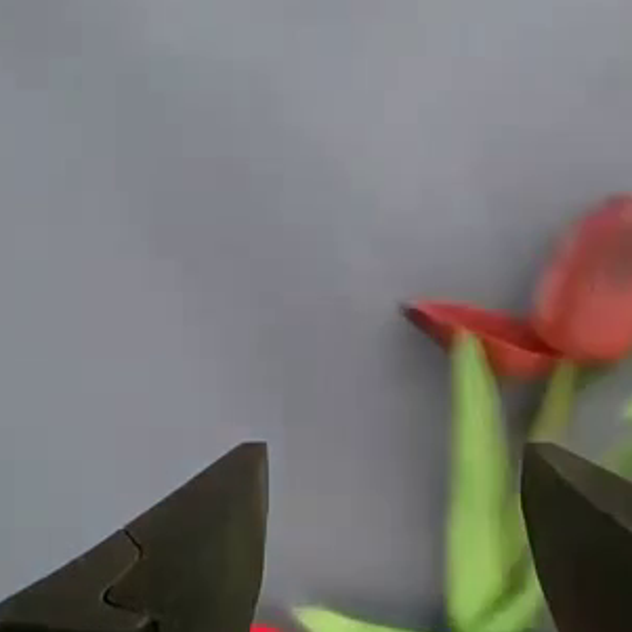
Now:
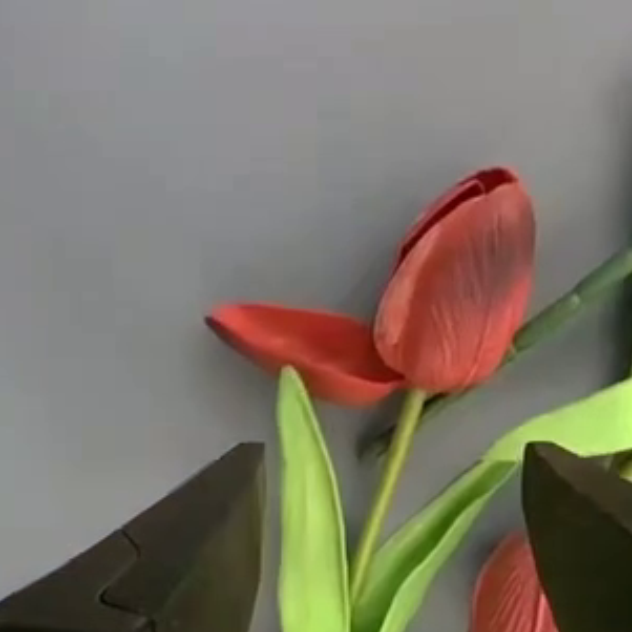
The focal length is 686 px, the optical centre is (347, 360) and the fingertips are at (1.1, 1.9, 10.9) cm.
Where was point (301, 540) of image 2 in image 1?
[476, 488]
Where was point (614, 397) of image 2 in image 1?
out of view
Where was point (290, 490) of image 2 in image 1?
[462, 441]
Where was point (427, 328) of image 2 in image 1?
[575, 314]
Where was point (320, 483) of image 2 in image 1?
[494, 439]
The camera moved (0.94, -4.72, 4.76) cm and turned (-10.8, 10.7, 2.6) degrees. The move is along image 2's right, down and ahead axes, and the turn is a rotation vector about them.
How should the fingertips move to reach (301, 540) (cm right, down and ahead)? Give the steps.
Same point in image 1: (476, 488)
Lens distortion: small
Without the rotation = (476, 488) rotated by (10.8, -10.7, -2.6) degrees = (348, 353)
Disparity in y = 353 - 540 = -187 px
Pixels from centre = 353 - 360 = -7 px
Depth = (focal length × move down - pixels from centre × move ahead) / disparity = (686 × (-4.72) - (-7) × 4.76) / (-187) = (-3237.92 - (-33.32)) / (-187) = -3204.6 / (-187) = 17.1 cm
Right of the camera = (x - centre x) × depth / focal length = (301 - 347) × 17.1 / 686 = -1.1 cm
Down from the camera = (y - centre y) × depth / focal length = (540 - 360) × 17.1 / 686 = 4.5 cm
Offset = (right, down, depth) - fingertips = (-1.1, 4.5, 17.1) - (1.1, 1.9, 10.9) = (-2.2, 2.6, 6.2) cm
Would the fingertips close on that exact spot? no
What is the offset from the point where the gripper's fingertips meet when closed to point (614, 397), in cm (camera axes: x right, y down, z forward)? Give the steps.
Same point in image 1: out of view, so can't triangulate
Estimated depth ≈ 15.7 cm
Right of the camera = (x - centre x) × depth / focal length = (614 - 347) × 15.7 / 686 = 6.1 cm
Down from the camera = (y - centre y) × depth / focal length = (397 - 360) × 15.7 / 686 = 0.8 cm
Offset = (right, down, depth) - fingertips = (6.1, 0.8, 15.7) - (1.1, 1.9, 10.9) = (5.0, -1.1, 4.8) cm
Would the fingertips close on that exact spot? no
